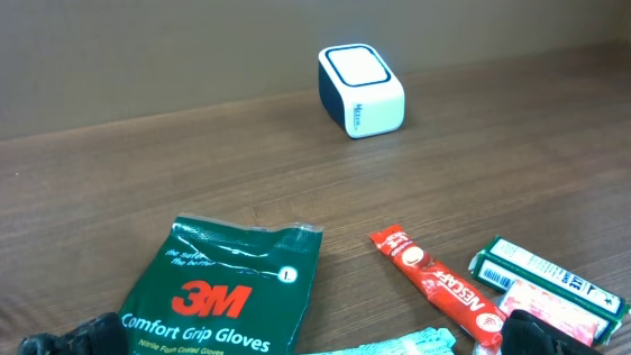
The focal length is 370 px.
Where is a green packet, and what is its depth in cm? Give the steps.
Pixel: (211, 313)
Edge pixels: (122, 308), (301, 320)
Apparent span = √((301 − 122)² + (320 − 308)²) = 179 px
Physical span ≈ 13.2 cm
Depth = focal length × physical span ÷ apparent span = 370 × 13.2 ÷ 179 = 27.3 cm
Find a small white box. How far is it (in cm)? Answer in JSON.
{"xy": [358, 84], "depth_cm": 46.7}
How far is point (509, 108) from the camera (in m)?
0.556
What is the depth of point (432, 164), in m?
0.436
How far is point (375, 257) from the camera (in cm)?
32.0
